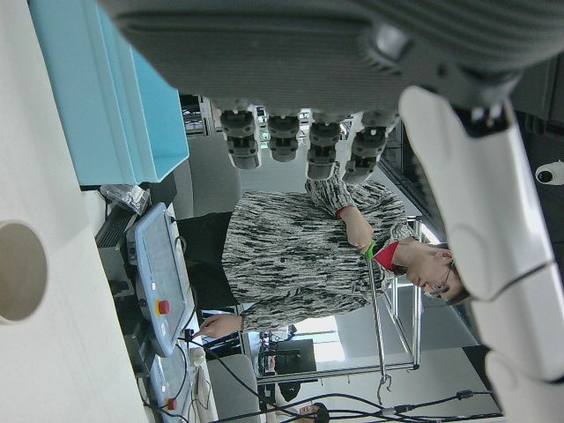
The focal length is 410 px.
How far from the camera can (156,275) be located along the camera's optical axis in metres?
0.866

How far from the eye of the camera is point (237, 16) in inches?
2.78

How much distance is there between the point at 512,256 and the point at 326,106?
0.163ft

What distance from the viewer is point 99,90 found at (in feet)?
1.872

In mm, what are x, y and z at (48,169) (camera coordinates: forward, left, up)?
(545, 314, 54)

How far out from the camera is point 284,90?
8.9 cm

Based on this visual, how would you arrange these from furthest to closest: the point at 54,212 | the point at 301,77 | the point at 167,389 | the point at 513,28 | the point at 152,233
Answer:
the point at 167,389 → the point at 152,233 → the point at 54,212 → the point at 301,77 → the point at 513,28

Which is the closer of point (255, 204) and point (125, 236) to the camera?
point (125, 236)

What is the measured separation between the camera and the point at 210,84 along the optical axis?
8.9 cm

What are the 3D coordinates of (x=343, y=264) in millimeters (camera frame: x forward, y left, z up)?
(1540, -226, -209)

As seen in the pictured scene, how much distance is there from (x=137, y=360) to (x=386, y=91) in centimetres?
88.5

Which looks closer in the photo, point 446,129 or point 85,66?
point 446,129

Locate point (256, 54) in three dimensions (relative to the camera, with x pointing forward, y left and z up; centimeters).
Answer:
(7.8, 0.5, 3.0)

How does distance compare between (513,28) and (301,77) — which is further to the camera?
(301,77)

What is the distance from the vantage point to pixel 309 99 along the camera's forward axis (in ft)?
0.300

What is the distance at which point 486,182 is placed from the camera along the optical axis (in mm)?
74

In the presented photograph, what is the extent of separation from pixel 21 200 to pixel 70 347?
21.2 cm

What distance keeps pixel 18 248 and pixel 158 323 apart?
0.539m

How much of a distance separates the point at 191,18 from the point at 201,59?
0.41 inches

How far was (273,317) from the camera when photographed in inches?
60.59

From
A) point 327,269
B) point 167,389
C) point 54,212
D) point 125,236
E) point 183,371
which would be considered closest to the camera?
point 54,212

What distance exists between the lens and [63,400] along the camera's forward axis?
52.3cm

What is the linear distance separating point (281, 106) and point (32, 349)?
20.27 inches
